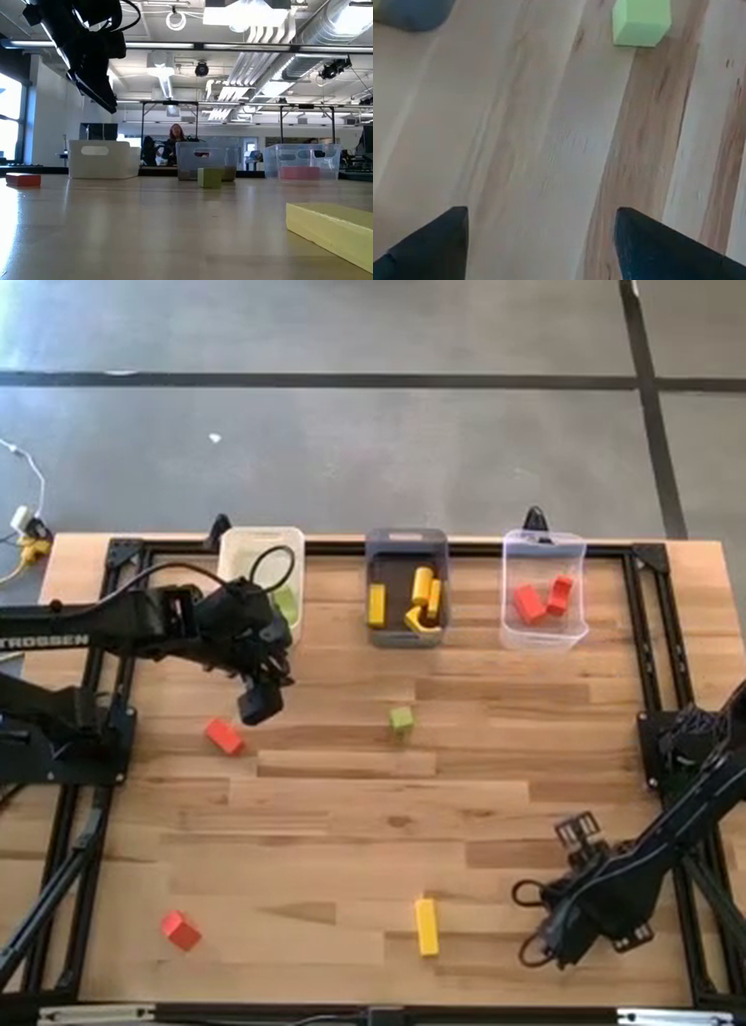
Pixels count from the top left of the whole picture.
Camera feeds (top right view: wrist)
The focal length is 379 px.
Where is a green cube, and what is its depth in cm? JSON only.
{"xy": [640, 14], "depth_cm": 24.5}
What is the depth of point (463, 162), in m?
0.246
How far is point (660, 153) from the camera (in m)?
0.253
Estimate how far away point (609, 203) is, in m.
0.244
